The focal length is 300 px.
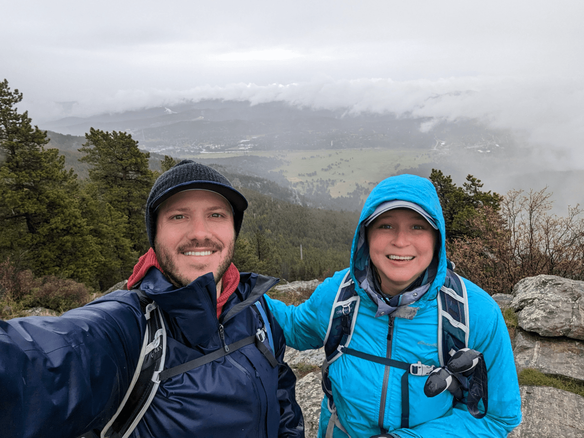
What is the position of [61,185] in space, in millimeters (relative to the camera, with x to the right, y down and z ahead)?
(-12807, -1891, 16484)

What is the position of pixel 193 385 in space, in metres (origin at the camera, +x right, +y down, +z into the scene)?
(-0.52, 0.89, 1.58)

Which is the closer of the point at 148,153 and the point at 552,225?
the point at 552,225

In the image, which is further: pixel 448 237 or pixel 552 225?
pixel 448 237

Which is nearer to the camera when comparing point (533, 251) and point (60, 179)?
point (533, 251)

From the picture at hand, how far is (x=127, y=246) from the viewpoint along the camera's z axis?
2008 centimetres

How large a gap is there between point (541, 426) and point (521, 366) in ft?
4.96

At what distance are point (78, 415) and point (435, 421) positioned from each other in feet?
6.51

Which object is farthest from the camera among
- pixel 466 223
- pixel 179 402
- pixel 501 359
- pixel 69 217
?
pixel 466 223

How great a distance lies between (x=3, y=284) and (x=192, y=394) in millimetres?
12935

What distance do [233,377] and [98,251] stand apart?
61.9 feet

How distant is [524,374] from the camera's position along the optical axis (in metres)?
4.15

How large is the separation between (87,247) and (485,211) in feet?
68.3

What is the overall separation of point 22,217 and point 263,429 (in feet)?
61.1

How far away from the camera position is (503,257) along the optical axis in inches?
396

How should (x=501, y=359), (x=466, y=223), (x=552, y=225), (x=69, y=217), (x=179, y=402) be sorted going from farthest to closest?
(x=466, y=223) → (x=69, y=217) → (x=552, y=225) → (x=501, y=359) → (x=179, y=402)

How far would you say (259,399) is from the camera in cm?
181

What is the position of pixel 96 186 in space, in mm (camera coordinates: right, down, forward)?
(-13218, -2211, 20078)

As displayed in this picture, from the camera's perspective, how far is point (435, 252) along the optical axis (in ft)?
7.06

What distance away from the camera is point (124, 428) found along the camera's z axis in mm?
1478

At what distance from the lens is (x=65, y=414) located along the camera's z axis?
1.15m

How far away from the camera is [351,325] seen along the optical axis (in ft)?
6.98

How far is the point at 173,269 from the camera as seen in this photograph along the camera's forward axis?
1.88 m
